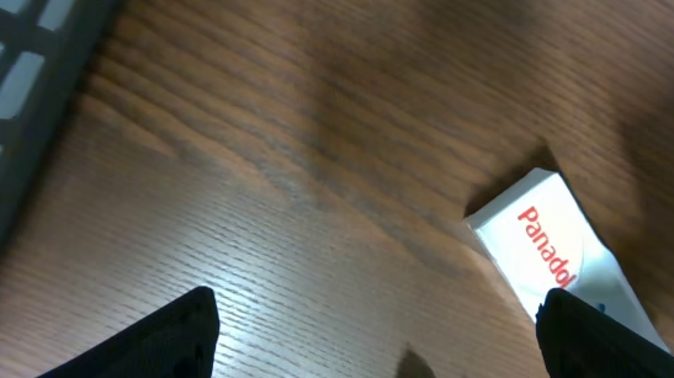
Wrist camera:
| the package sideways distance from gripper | 8.7 cm to the right. |
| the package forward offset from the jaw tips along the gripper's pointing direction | 9.0 cm. |
